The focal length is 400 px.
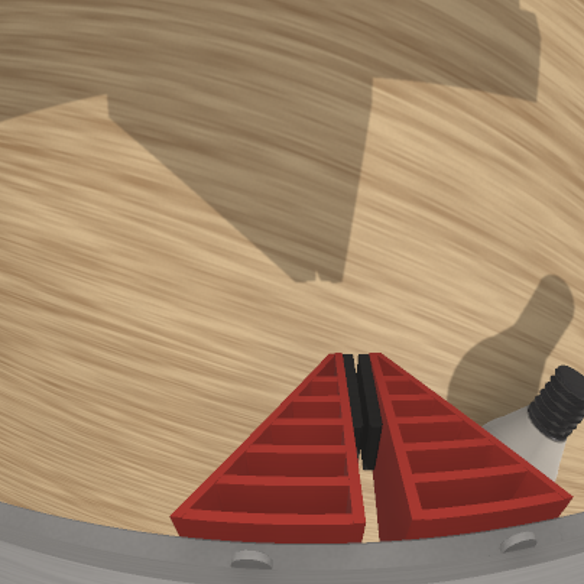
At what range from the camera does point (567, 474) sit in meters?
0.138

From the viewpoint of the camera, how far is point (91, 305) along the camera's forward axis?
0.108 m

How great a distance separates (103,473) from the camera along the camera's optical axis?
14.7cm

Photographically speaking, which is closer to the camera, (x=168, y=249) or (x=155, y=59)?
(x=155, y=59)

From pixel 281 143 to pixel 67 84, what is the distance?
5.6 centimetres

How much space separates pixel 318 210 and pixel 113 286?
6.0 cm

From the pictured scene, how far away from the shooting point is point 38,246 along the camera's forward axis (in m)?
0.100

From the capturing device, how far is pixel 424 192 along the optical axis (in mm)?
89

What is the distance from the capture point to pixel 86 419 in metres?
0.131

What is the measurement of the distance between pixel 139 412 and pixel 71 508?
0.102 meters

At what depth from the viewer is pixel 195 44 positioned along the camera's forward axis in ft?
0.249

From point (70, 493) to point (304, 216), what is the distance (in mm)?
174

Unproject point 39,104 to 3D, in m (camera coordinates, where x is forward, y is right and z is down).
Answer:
(0.081, -0.065, -0.049)

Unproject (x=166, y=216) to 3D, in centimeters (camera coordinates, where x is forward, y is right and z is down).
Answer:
(9.5, -3.1, -1.9)

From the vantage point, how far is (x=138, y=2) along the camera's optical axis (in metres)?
0.071
